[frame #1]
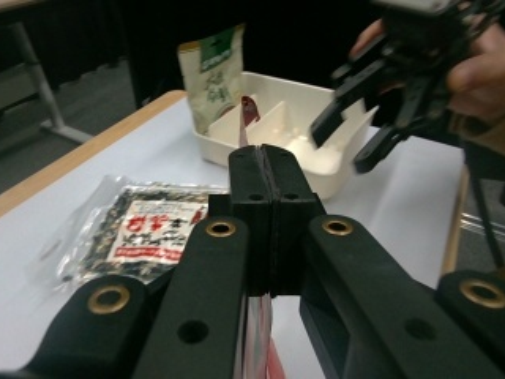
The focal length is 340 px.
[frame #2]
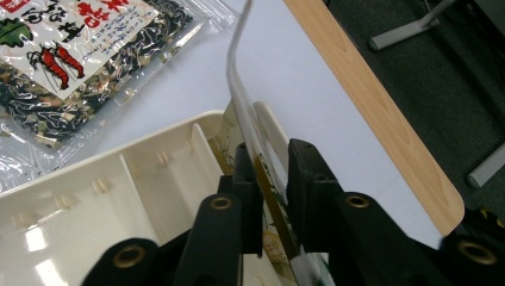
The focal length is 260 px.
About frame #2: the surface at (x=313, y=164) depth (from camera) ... 84 millimetres
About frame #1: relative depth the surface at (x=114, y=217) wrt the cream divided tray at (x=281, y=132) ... -145 millimetres
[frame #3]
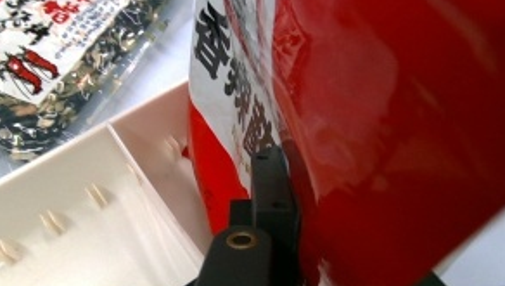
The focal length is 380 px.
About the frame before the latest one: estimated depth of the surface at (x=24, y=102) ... 198 millimetres
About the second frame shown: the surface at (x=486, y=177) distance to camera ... 1177 millimetres
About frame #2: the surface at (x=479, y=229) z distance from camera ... 1094 millimetres
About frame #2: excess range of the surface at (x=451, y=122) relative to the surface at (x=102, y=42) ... 1046 millimetres
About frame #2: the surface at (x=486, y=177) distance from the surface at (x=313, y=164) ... 1527 millimetres
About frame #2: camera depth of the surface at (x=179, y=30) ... 252 millimetres
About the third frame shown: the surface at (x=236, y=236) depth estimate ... 75 millimetres
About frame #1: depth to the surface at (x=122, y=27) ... 1483 millimetres
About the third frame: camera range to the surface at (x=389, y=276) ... 57 millimetres
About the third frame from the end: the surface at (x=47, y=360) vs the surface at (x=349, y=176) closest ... the surface at (x=47, y=360)
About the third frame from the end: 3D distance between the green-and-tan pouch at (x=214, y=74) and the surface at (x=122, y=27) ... 1248 millimetres
